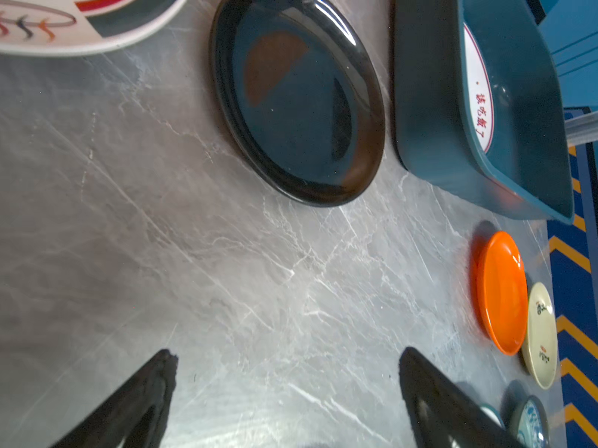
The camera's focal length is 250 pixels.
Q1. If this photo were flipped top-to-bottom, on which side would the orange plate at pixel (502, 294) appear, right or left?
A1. Right.

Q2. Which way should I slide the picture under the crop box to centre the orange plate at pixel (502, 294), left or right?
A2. Left.

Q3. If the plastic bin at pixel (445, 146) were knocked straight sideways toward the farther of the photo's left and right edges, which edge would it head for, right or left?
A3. Left.

